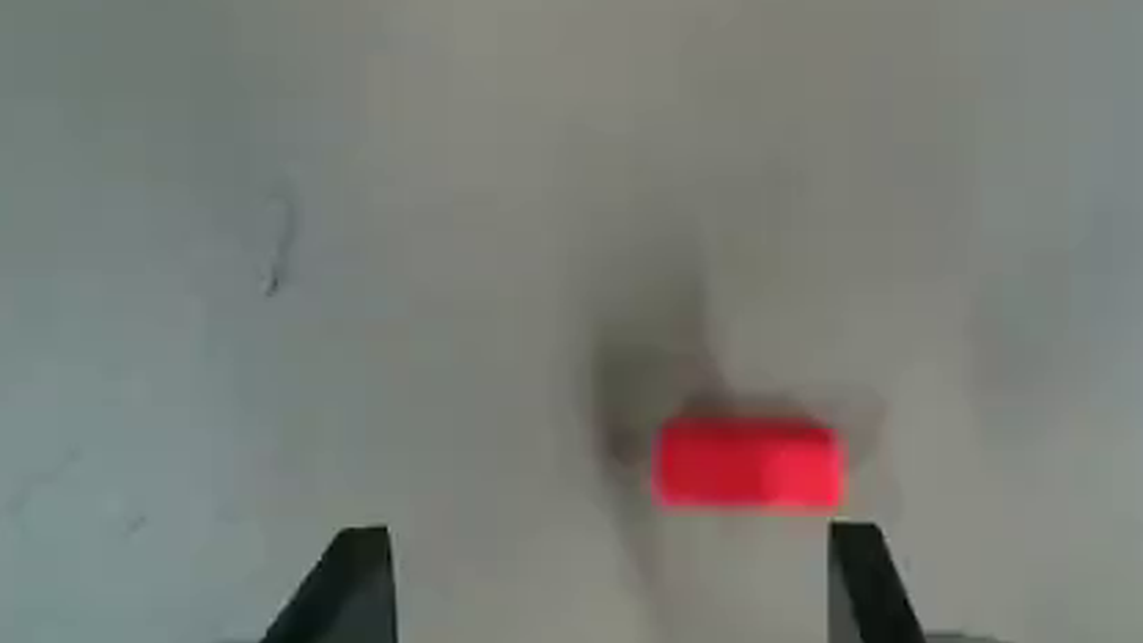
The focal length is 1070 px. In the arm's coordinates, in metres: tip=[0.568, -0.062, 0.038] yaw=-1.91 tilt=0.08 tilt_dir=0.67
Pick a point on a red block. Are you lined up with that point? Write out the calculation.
Red block: pixel (713, 460)
Going straight down, the gripper lands at: (643, 482)
Offset right in the picture ≈ 0.013 m
Offset up in the picture ≈ 0.008 m
Picture right, in the arm's axes = (cos(yaw), sin(yaw)) = (cos(-1.91), sin(-1.91)) = (-0.333, -0.943)
Picture up, in the arm's axes = (-sin(yaw), cos(yaw)) = (0.943, -0.333)
Move = offset right × picture right + offset up × picture up = 0.013 × (-0.333, -0.943) + 0.008 × (0.943, -0.333) = (0.003, -0.015) m
New position = tip + move = (0.568, -0.062) + (0.003, -0.015) = (0.571, -0.077) m
Distance to move = √(0.003² + (-0.015)²) = 0.015 m
Lined up (within 0.02 m)? 0.015 < 0.02, so yes
